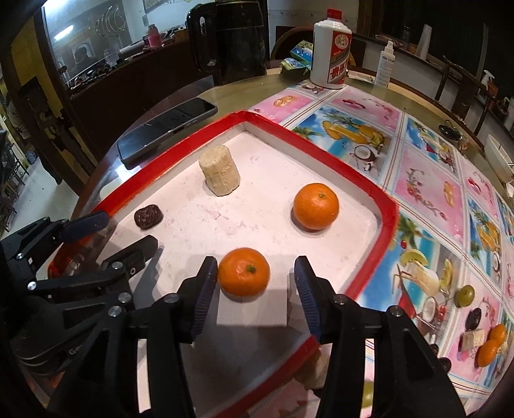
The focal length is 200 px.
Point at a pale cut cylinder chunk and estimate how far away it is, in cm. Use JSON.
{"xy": [217, 163], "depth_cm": 15.6}
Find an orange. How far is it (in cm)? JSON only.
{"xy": [243, 270], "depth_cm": 11.7}
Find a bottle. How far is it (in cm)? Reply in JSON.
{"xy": [323, 64], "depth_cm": 29.2}
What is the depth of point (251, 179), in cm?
19.1
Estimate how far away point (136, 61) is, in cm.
68.0
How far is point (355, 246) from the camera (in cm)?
15.0
